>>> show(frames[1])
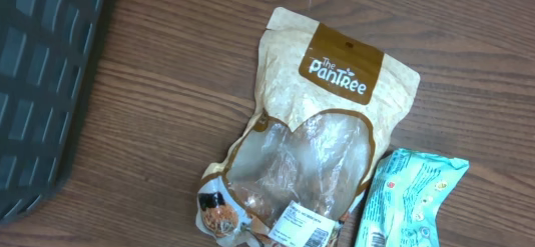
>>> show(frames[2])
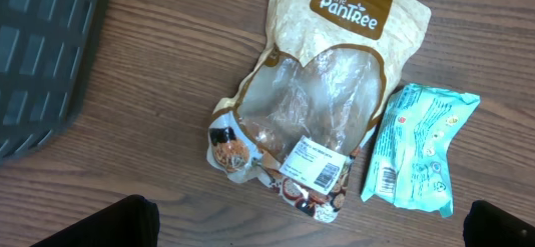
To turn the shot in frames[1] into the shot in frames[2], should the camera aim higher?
no
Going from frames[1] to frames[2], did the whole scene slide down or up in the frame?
up
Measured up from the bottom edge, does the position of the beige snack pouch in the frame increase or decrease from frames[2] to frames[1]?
decrease
